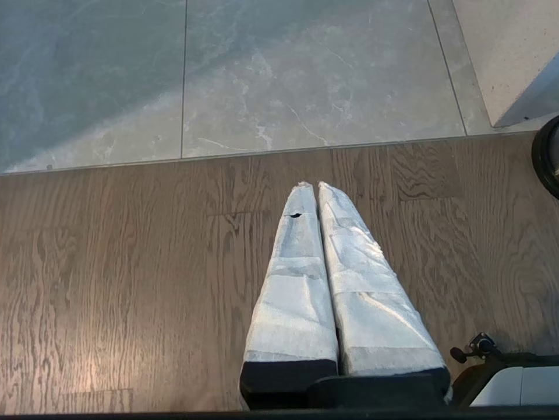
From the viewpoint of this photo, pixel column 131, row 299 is 69.5 cm away.
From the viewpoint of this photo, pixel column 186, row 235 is 74.2 cm away.
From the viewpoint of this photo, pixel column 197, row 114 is 85.1 cm away.
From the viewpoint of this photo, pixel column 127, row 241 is 73.7 cm away.
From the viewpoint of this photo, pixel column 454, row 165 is 78.7 cm away.
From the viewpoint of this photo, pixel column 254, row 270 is 71.4 cm away.
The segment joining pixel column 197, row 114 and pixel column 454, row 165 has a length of 56.8 cm.
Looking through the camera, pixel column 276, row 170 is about 79.4 cm away.
